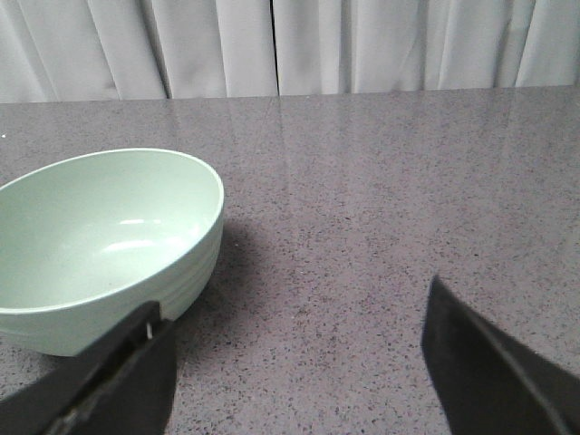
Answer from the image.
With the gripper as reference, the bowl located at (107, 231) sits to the left.
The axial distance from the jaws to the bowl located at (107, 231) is 29.0 cm.
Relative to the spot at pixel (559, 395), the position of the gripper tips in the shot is higher.
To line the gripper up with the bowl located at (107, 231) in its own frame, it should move 17.5 cm to the left and 9.9 cm down.
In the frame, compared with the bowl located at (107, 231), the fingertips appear lower.
